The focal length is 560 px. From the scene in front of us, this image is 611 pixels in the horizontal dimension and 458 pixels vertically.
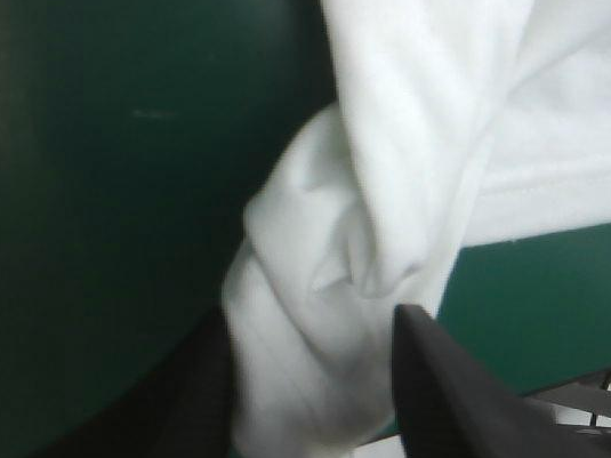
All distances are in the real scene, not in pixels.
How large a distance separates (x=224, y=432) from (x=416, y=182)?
0.060m

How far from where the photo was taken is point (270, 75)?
4.79 inches

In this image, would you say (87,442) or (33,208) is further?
(33,208)

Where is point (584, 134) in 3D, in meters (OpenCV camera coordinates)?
(0.071, -0.024, 0.142)

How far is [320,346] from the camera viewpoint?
0.112 metres

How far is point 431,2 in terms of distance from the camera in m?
0.107

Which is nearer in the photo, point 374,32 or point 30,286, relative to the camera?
point 374,32

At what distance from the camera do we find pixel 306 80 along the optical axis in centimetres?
12.4

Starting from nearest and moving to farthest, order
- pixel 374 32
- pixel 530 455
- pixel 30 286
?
pixel 530 455 < pixel 374 32 < pixel 30 286

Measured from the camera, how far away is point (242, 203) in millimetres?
136

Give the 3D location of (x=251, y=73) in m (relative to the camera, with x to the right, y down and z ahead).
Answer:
(-0.012, -0.034, 0.121)

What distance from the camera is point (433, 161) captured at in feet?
0.377

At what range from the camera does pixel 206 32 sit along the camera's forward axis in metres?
0.115

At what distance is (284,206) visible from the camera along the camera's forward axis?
11.0 cm

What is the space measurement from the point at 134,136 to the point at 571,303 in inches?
5.28

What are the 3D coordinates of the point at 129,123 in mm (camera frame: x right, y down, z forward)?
(-38, -23, 122)

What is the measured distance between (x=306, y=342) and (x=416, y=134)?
46mm

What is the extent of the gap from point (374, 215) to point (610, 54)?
0.076 meters

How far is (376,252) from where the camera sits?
109 mm

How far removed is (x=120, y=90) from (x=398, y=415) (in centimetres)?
8.8

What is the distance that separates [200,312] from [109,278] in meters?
0.024

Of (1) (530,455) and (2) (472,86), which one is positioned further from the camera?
(2) (472,86)

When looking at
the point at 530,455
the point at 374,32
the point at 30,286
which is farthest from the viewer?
the point at 30,286
